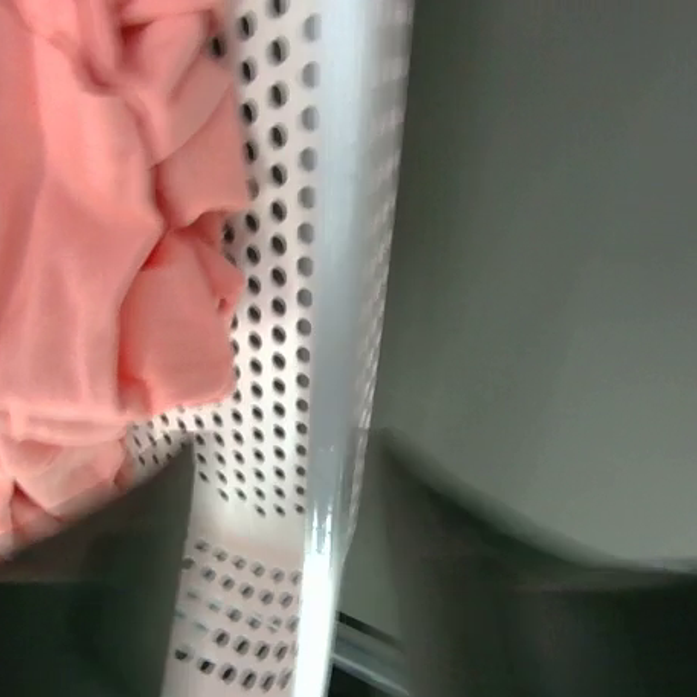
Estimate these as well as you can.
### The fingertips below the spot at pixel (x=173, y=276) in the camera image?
yes

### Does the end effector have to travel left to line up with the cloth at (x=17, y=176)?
yes

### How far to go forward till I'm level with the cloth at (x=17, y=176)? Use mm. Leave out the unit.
30

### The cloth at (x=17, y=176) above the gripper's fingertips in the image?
yes

